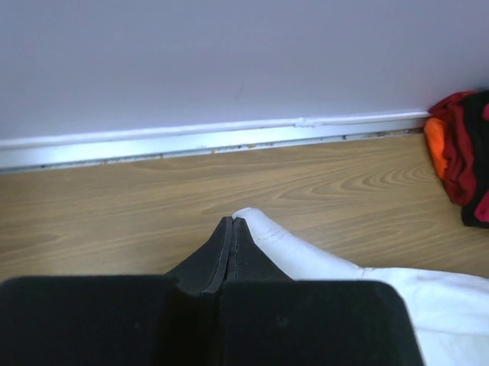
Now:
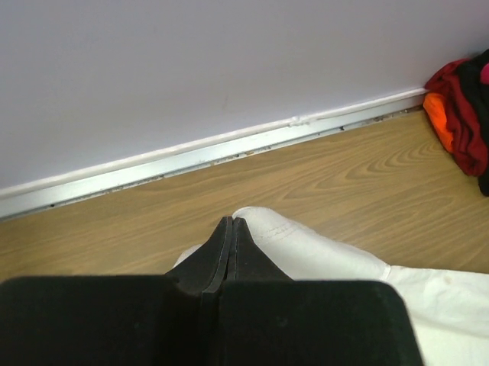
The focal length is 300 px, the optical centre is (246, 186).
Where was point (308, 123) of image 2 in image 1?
[313, 127]
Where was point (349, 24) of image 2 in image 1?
[377, 38]
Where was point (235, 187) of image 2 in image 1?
[233, 178]
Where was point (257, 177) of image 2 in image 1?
[256, 172]
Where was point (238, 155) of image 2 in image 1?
[239, 147]
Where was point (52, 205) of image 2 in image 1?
[42, 166]
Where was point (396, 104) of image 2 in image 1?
[399, 123]
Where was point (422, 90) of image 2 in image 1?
[426, 113]
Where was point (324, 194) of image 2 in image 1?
[318, 200]
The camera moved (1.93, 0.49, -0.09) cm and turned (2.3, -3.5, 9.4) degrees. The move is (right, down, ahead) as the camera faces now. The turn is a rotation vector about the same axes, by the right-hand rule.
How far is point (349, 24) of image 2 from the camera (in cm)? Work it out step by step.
Match in image 1: (377, 38)
Lens distortion: small
Corrected for the turn = (377, 38) rotated by (-2.3, 3.5, -9.4) degrees = (371, 28)
Disparity in x = 371 - 349 = 22 px
Pixels from centre = 371 - 246 = 125 px
Depth = (focal length * move right - pixels from centre * move ahead) / disparity = (300 * 1.93 - 125 * (-0.09)) / 22 = (579 - (-11.25)) / 22 = 590.25 / 22 = 26.8 cm
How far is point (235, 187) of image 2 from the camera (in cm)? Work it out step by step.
Match in image 1: (233, 178)
Lens distortion: small
Corrected for the turn = (233, 178) rotated by (-2.3, 3.5, -9.4) degrees = (251, 191)
Disparity in x = 251 - 235 = 16 px
Pixels from centre = 251 - 246 = 5 px
Depth = (focal length * move right - pixels from centre * move ahead) / disparity = (300 * 1.93 - 5 * (-0.09)) / 16 = (579 - (-0.45)) / 16 = 579.45 / 16 = 36.2 cm
